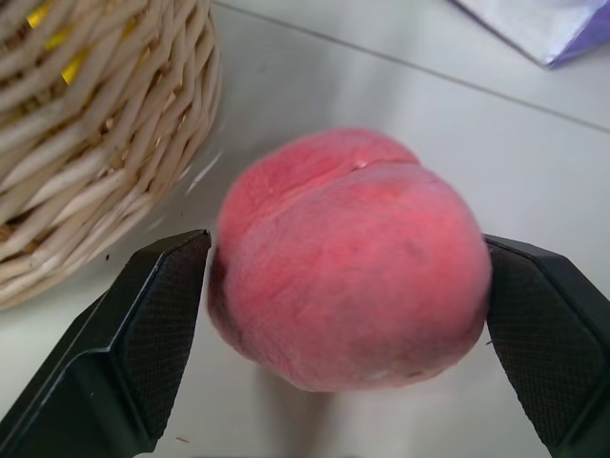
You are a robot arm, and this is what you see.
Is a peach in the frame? Yes.
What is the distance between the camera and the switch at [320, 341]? No switch in view, so I can't say.
